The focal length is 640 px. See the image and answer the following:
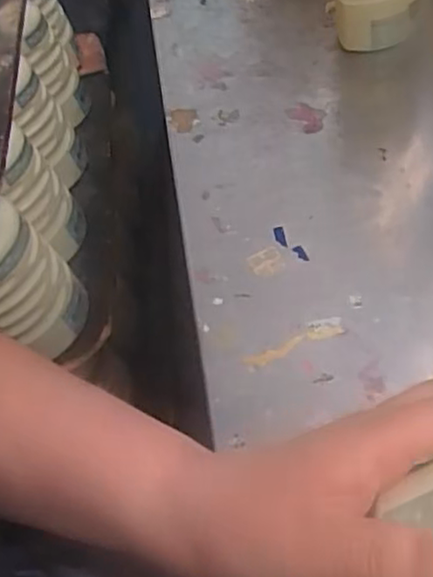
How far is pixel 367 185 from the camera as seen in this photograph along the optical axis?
1.600ft

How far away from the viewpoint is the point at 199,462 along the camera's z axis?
1.030 ft

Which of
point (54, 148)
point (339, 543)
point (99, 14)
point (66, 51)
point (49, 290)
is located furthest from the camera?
point (99, 14)

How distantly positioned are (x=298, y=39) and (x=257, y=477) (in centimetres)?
44.4

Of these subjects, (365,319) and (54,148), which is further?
(54,148)

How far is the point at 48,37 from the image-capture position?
83.5 centimetres

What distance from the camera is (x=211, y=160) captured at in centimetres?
52.4

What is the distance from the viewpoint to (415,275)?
0.438 metres

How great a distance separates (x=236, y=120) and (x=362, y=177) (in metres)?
0.127

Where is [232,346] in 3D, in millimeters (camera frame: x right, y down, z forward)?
(13, 35, 437)

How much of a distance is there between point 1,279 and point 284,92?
0.310 meters

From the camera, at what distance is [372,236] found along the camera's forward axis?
46.1 centimetres

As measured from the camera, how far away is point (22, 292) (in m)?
0.657

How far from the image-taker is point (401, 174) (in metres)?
0.489

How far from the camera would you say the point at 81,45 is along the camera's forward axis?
0.992 metres

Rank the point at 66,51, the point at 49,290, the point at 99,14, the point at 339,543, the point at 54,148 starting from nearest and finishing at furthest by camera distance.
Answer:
the point at 339,543, the point at 49,290, the point at 54,148, the point at 66,51, the point at 99,14

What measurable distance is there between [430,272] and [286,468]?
20.9cm

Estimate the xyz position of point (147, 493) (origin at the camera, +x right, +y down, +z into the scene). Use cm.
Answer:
(-2.7, 8.4, 30.4)

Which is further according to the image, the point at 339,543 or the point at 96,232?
the point at 96,232

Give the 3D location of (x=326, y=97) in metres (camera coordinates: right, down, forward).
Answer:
(0.098, -0.172, 0.549)

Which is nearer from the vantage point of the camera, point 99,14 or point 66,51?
point 66,51

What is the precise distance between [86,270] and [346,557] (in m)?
0.622

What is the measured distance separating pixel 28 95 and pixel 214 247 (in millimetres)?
392
